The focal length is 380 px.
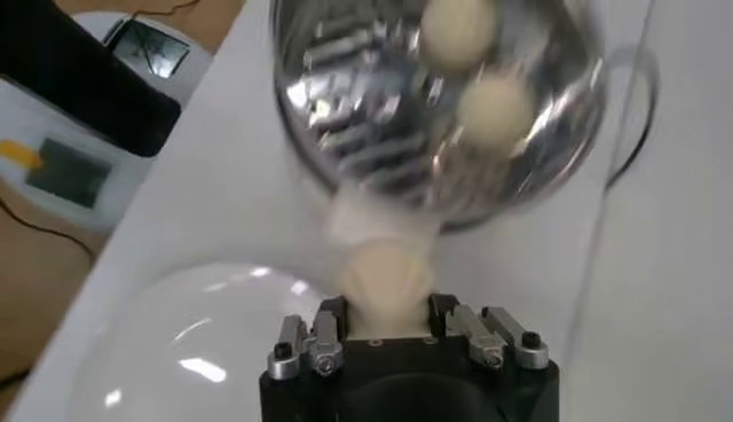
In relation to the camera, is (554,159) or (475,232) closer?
(554,159)

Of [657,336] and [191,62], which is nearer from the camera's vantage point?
[657,336]

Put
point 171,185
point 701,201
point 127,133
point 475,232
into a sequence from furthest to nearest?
point 127,133 > point 701,201 > point 475,232 > point 171,185

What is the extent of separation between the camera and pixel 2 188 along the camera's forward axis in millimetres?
1036

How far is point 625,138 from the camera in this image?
0.588 m

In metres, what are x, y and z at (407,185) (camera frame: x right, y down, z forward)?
(0.036, -0.031, 0.362)

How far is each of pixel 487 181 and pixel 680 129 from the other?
46.6cm

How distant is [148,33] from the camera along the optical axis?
3.287ft

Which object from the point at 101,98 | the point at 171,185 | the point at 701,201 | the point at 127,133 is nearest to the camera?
the point at 171,185

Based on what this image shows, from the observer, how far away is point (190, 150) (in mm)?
469

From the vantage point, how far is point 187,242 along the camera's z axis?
451mm

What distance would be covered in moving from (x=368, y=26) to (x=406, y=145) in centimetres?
12.9

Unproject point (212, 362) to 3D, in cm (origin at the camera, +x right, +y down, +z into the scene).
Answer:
(-18.1, 16.6, 43.1)

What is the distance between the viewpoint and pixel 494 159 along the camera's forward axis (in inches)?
14.97

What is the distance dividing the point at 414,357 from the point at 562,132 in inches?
11.17

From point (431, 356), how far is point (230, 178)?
39.4 cm

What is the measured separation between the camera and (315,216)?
49.1 centimetres

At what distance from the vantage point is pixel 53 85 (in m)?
0.708

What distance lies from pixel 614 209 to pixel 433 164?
378 millimetres

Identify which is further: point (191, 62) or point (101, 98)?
point (191, 62)

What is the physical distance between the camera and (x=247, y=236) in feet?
1.537

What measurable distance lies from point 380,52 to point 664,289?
547 millimetres

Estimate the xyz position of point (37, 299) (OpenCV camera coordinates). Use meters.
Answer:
(-0.910, 0.223, 1.021)
